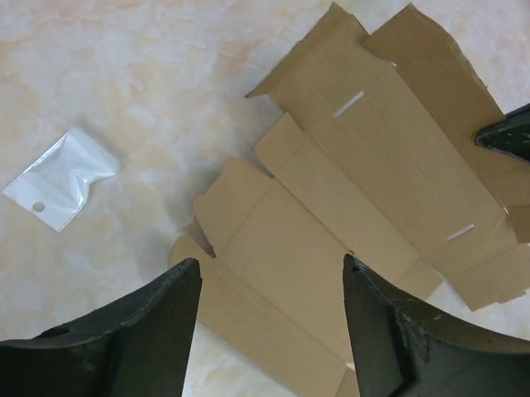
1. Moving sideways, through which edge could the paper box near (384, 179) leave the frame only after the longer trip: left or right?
left
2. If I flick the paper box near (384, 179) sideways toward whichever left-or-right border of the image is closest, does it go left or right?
right
